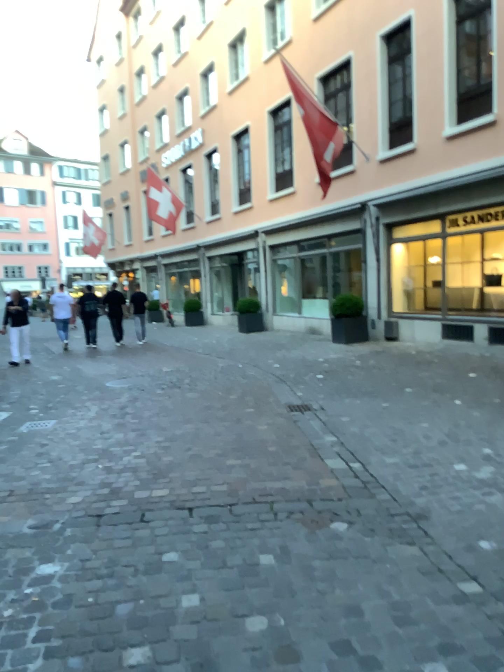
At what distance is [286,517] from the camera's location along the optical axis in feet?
10.4

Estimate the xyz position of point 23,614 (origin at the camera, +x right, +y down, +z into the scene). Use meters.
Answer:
(-0.94, 1.18, 2.27)

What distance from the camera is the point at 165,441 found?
4816 mm

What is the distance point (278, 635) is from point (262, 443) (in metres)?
2.55

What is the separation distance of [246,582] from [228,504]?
95 cm

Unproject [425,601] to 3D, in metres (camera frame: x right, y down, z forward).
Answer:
(0.73, 1.14, 2.31)

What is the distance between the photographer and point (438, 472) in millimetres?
3809

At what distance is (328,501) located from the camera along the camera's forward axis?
3.41m

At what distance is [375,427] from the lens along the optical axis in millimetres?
4867

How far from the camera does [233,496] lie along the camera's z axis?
11.5 feet

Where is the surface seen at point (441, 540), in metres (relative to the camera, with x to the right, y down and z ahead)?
(0.98, 1.09, 2.84)

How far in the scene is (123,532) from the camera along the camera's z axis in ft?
9.88

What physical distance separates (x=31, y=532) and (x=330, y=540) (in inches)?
66.2

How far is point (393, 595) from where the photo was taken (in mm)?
2348

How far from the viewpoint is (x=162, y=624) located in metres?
2.16
